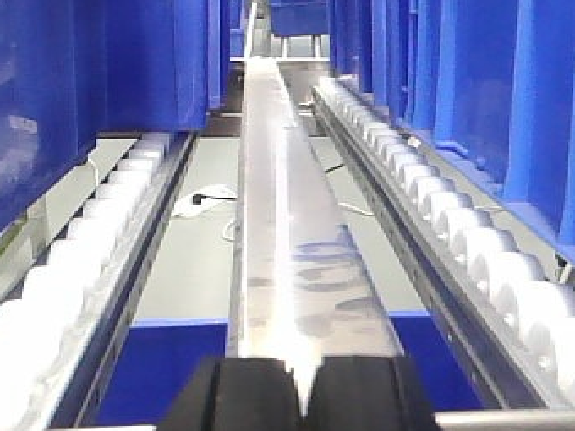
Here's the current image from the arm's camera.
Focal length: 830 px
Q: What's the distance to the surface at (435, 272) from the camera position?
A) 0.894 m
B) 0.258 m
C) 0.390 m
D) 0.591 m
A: C
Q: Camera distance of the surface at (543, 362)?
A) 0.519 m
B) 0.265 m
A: B
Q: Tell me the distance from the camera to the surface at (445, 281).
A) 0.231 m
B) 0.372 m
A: B
